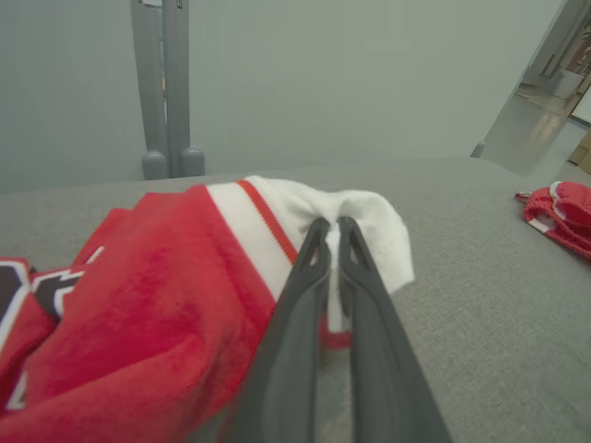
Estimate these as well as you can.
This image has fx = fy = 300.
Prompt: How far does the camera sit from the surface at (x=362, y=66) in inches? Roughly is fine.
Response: approx. 25 in

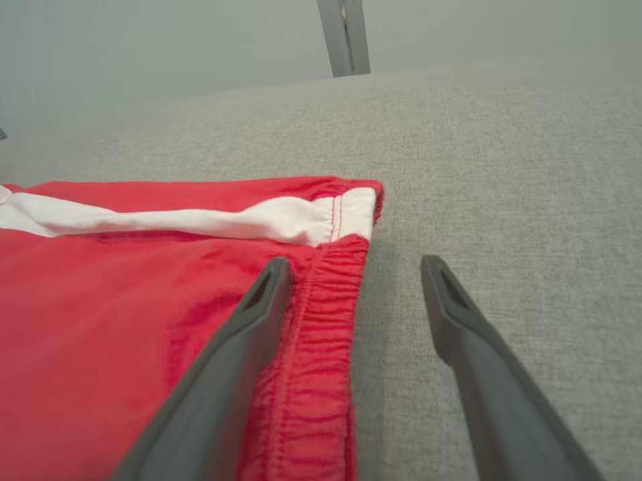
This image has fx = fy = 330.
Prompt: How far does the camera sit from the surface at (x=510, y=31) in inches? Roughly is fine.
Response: approx. 20 in

